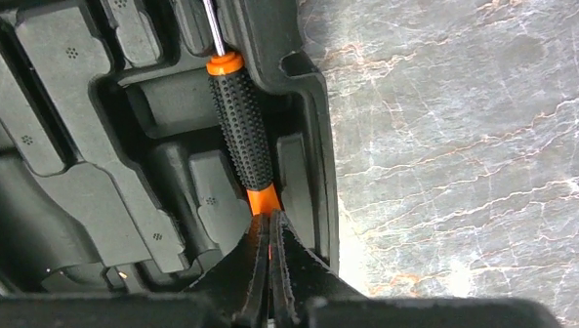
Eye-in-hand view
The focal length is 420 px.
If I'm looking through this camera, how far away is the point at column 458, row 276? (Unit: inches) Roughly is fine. The camera is 9in from the point at column 458, row 276.
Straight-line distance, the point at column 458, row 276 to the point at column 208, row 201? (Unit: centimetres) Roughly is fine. I'd say 14cm.
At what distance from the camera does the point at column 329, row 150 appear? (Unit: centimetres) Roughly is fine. About 13cm from the camera.
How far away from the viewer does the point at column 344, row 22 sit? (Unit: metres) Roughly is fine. It's 0.14m away.
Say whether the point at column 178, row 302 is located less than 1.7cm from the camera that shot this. No
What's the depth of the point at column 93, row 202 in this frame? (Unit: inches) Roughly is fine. I'd say 6in.
